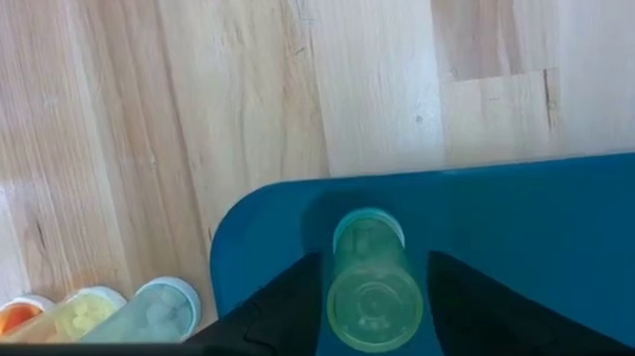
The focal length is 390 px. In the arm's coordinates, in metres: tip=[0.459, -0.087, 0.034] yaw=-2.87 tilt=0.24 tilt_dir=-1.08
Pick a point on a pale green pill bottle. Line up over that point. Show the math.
Pale green pill bottle: at (373, 294)
Spot straight below the gripper: (377, 265)
Gap right in the image: about -0.001 m
Gap up in the image: about -0.001 m
Image right, in the arm's axes = (cos(yaw), sin(yaw)) = (cos(-2.87), sin(-2.87)) = (-0.963, -0.268)
Image up, in the arm's axes = (-sin(yaw), cos(yaw)) = (0.268, -0.963)
Move = gap right * image right + gap up * image up = -0.001 * (-0.963, -0.268) + (-0.001) * (0.268, -0.963) = (0.001, 0.001) m
Target = tip + move = (0.459, -0.087) + (0.001, 0.001) = (0.460, -0.086) m
Length of the move = sqrt(0.001^2 + 0.001^2) = 0.001 m
Lined up before the move (within 0.02 m)? 0.001 < 0.02, so yes
